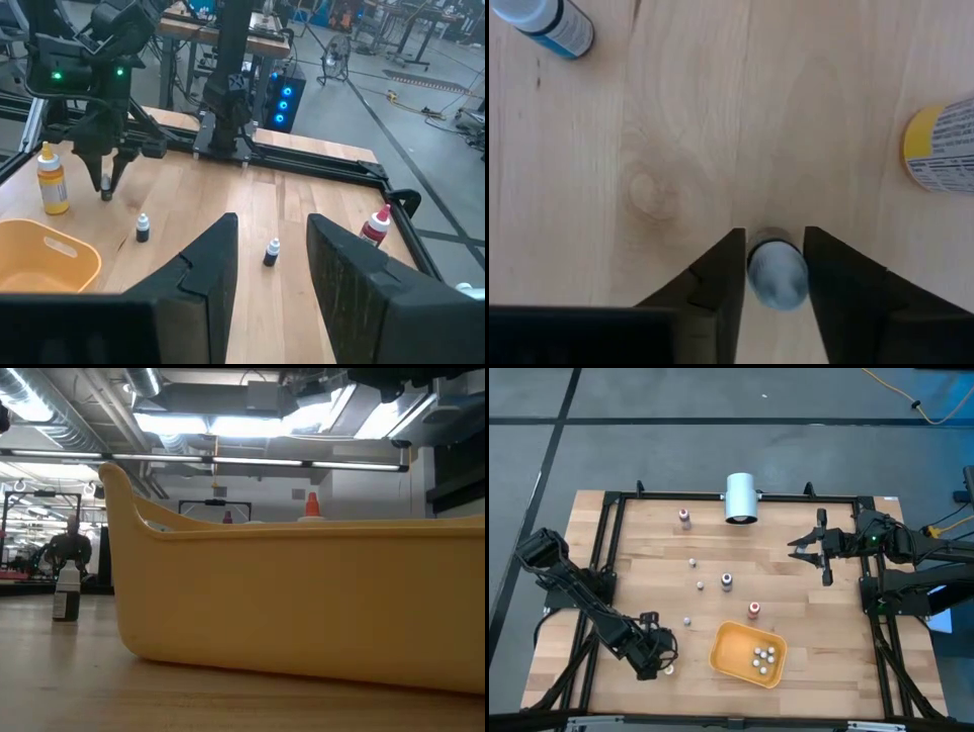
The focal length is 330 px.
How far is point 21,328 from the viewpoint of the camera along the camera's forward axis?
36mm

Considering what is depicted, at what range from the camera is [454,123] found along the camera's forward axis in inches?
165.29

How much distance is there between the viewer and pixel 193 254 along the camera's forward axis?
76 millimetres

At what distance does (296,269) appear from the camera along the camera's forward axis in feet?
1.657

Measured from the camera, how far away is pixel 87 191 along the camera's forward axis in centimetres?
55.9

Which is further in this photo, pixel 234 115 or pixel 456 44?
pixel 456 44

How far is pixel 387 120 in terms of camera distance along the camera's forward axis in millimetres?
3995

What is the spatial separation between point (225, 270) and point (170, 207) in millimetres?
504

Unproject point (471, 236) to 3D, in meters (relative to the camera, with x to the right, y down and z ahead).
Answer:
(1.624, 0.391, 2.331)

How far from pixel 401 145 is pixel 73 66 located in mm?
3535

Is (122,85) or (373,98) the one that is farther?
(373,98)

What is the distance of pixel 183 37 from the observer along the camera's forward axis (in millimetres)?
1819

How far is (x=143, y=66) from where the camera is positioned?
1.590 ft

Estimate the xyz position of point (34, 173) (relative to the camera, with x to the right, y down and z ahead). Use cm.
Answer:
(-36.8, -1.5, 57.1)

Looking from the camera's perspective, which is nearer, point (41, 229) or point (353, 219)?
point (41, 229)

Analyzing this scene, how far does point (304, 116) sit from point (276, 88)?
0.862m

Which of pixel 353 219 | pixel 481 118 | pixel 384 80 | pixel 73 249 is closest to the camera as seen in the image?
pixel 73 249

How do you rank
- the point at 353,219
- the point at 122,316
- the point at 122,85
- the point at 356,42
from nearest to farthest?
the point at 122,316 < the point at 122,85 < the point at 353,219 < the point at 356,42

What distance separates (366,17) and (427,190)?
3.657m

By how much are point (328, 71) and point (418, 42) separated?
1882mm

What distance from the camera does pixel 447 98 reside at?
4.661m

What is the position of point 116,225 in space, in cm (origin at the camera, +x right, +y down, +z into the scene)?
(-19.6, 6.7, 50.8)

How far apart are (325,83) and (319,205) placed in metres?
4.335
